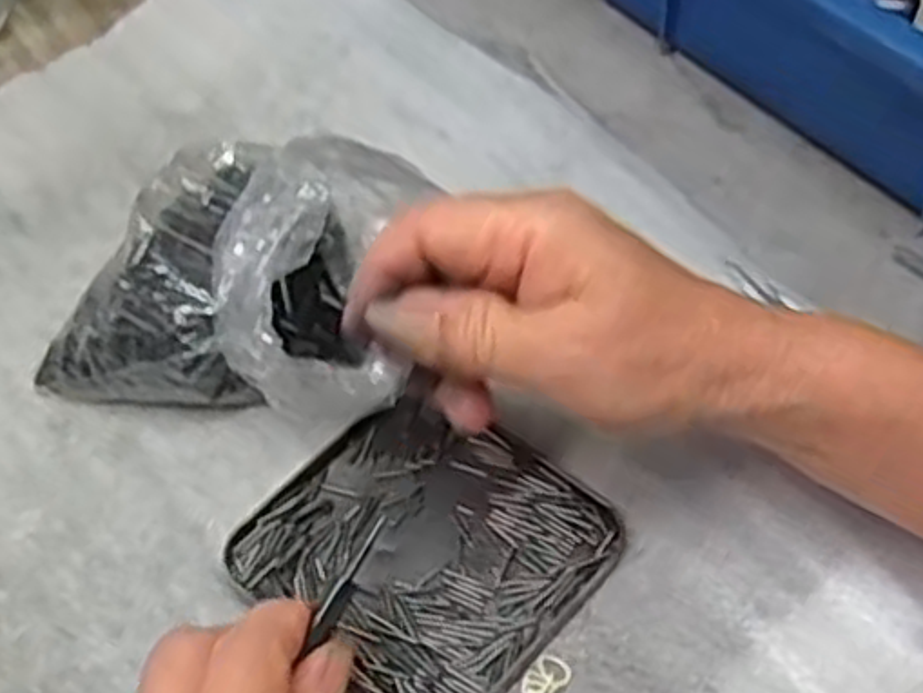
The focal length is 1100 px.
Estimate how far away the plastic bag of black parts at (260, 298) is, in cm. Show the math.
Endpoints: (37, 369), (402, 369)
Physical span ≈ 12.5 cm
Span in the image = 402 - 37 = 365 px
Distance = focal length × physical span / span in the image = 1100 × 12.5 / 365 = 37.7 cm
